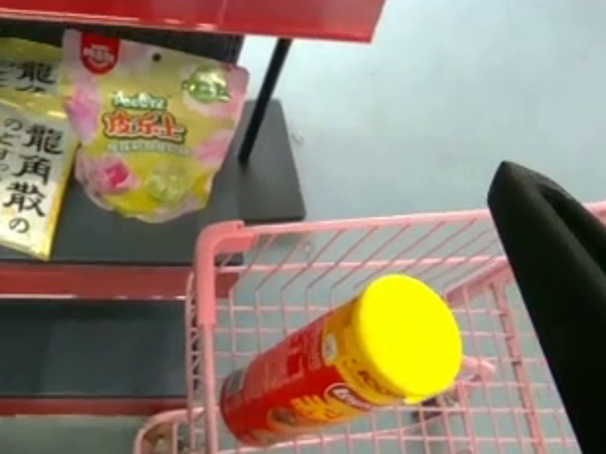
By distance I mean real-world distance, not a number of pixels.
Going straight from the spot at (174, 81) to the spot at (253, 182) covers 2.6 ft.
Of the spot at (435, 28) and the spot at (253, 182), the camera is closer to the spot at (253, 182).
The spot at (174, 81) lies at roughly 1.9 ft from the camera.
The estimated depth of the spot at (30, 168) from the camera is 2.2 ft.
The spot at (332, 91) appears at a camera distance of 5.3 ft.
